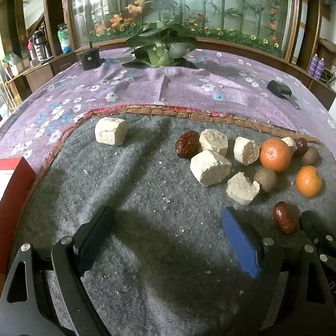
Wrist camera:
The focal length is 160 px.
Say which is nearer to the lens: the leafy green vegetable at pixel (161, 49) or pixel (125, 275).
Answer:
Pixel (125, 275).
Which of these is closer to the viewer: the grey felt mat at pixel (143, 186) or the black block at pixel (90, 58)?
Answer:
The grey felt mat.
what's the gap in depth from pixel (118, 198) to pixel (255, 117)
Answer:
Approximately 6.9 centimeters.
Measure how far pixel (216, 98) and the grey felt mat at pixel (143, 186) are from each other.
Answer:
Approximately 18.1 centimeters.
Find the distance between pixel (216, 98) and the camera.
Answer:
Approximately 22.2 centimeters.
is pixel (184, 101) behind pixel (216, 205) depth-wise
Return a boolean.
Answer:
True
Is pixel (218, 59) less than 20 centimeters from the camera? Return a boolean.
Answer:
False
